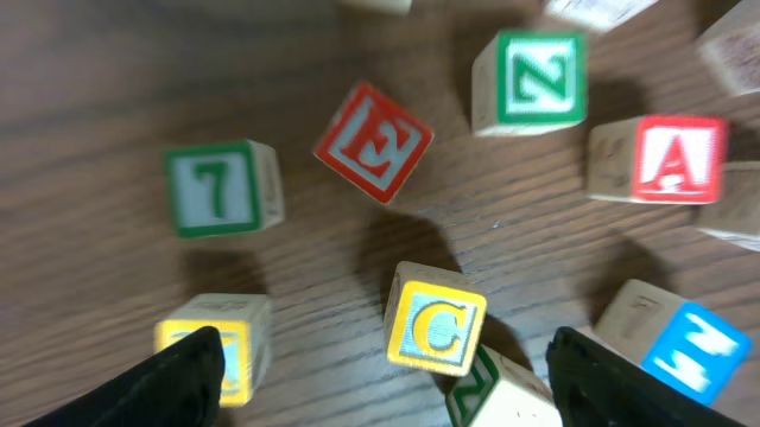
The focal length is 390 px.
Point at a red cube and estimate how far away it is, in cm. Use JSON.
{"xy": [375, 140], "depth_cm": 12.5}
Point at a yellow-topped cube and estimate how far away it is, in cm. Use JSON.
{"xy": [239, 313], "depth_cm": 13.6}
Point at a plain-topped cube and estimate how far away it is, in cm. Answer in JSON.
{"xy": [663, 331], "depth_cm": 13.5}
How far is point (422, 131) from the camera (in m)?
0.125
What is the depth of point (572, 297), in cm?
16.4
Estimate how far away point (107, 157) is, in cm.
15.4
